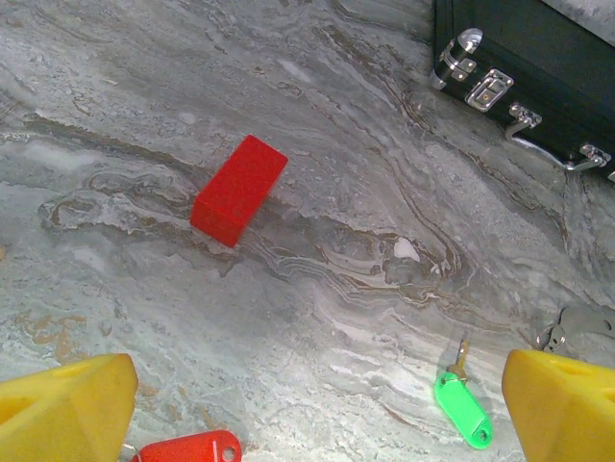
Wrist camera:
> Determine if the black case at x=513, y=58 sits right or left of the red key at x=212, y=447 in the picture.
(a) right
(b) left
a
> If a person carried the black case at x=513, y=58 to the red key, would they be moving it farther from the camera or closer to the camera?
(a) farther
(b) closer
b
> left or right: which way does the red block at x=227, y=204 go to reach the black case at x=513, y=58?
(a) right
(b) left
a
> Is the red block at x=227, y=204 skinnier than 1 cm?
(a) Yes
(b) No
b
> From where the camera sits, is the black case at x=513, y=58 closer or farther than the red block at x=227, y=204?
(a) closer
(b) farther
b
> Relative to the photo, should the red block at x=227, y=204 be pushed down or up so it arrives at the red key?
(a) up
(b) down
b
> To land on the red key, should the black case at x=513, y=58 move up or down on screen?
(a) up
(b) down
b
